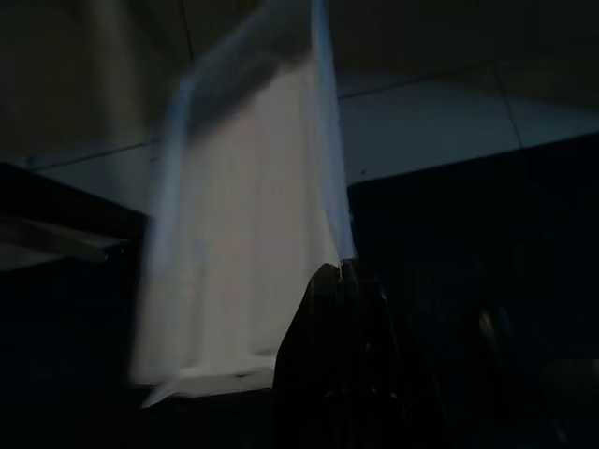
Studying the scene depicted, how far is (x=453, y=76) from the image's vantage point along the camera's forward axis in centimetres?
77.7

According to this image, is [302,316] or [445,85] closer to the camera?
[302,316]

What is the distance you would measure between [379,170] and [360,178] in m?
0.04

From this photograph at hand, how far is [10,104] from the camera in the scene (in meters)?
0.83

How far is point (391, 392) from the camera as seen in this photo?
6.5cm

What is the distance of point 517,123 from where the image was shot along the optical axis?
74.7 cm

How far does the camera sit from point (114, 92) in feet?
2.64

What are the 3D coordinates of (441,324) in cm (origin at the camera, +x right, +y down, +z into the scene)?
(23.1, 17.1, 63.6)

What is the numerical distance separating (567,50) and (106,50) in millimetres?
989

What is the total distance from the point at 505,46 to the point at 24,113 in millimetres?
1047

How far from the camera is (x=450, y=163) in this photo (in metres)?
0.70

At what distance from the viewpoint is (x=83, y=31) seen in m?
0.83

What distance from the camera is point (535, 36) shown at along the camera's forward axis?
810 mm

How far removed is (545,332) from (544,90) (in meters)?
0.49

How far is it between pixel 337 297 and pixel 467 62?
2.799ft

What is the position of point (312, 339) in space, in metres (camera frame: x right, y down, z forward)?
(0.002, 0.023, 0.075)

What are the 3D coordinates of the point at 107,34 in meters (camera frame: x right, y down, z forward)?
(-0.428, -0.409, 0.821)

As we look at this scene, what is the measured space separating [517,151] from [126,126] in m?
0.78

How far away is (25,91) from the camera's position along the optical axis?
82.9 centimetres

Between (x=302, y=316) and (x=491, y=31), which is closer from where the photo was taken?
(x=302, y=316)

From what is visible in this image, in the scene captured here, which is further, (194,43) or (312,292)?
(194,43)
